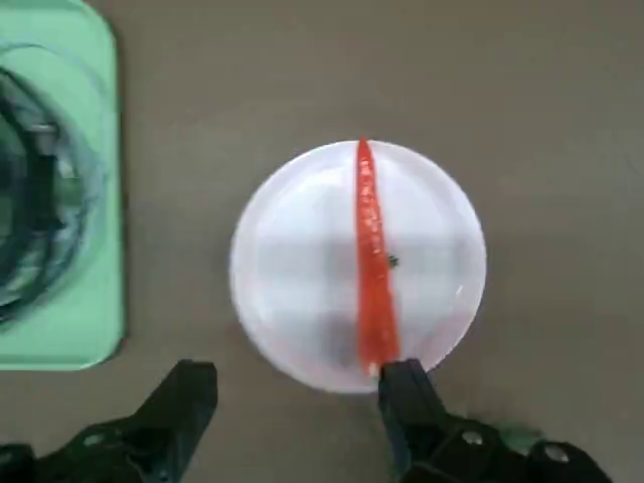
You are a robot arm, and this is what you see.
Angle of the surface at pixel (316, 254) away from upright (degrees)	87
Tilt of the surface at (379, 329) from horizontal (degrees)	12
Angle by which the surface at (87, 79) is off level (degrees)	0
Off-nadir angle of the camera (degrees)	5
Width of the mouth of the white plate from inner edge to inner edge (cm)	17
